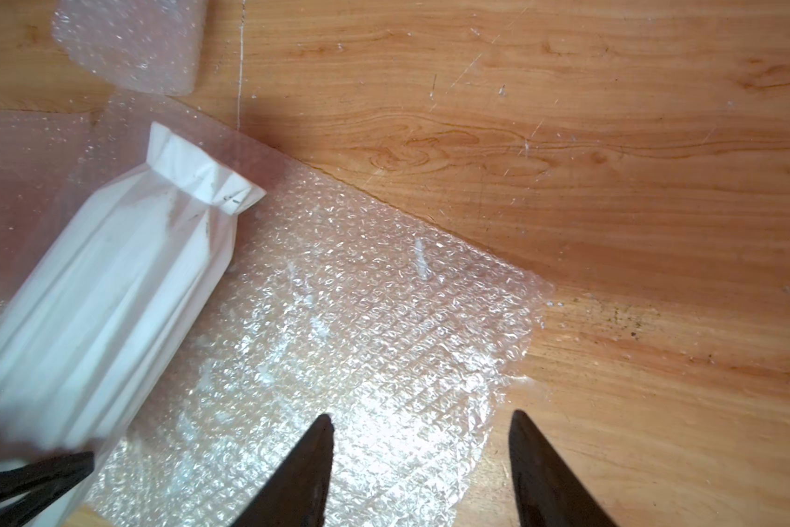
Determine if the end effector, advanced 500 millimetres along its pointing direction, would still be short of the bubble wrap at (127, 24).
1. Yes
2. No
2.
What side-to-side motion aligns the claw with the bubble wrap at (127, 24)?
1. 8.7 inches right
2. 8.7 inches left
2.
